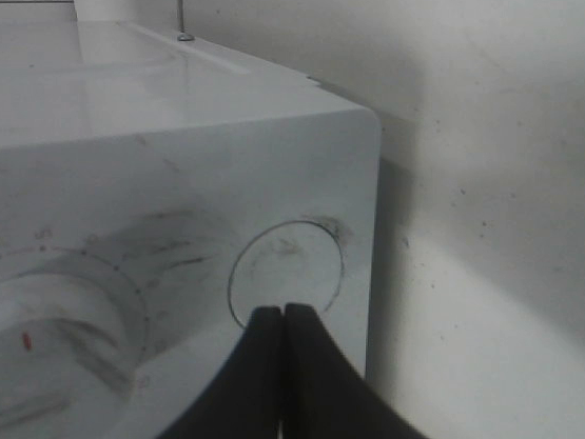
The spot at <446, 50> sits 5.6 in from the camera.
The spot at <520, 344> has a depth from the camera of 5.4 in.
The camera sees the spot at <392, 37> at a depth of 6.3 in.
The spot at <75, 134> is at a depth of 4.3 in.
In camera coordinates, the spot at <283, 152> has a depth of 5.1 in.
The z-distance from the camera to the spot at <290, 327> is 4.1 in.
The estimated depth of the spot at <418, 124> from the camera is 6.2 in.
